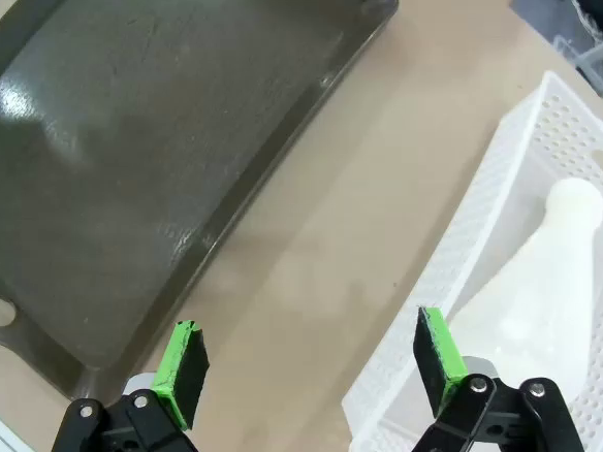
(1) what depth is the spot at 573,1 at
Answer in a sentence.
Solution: The spot at 573,1 lies at roughly 1342 millimetres from the camera.
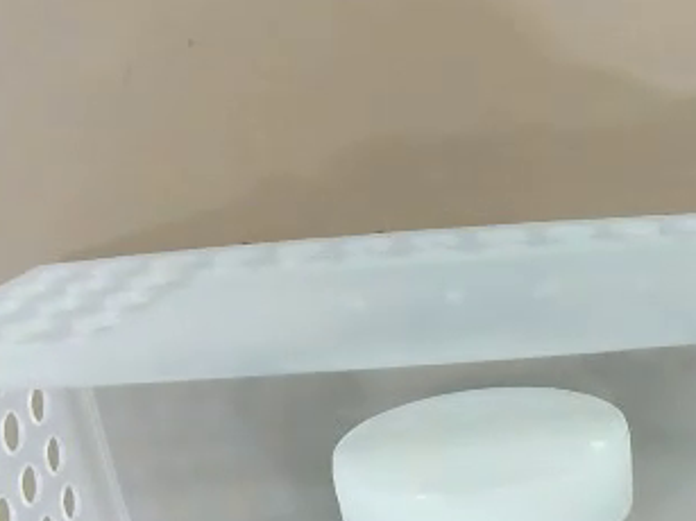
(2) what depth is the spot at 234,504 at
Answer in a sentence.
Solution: The spot at 234,504 lies at roughly 180 millimetres from the camera.
